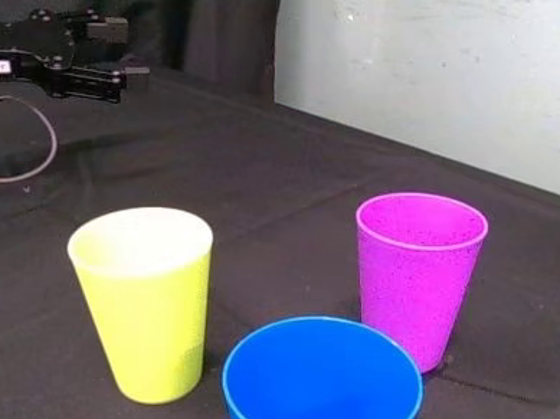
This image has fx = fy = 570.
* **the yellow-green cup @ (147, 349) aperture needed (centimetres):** 5.2
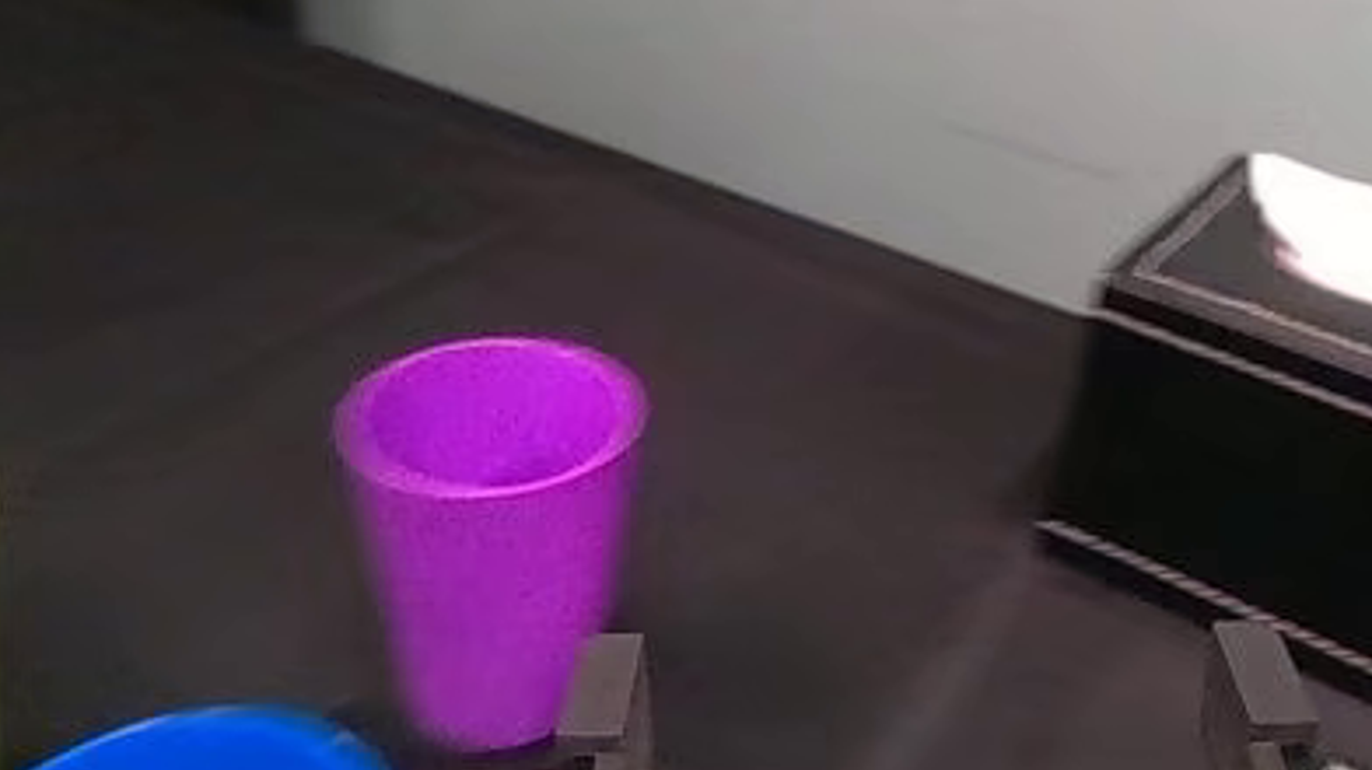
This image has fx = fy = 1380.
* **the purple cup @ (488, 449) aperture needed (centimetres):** 5.6
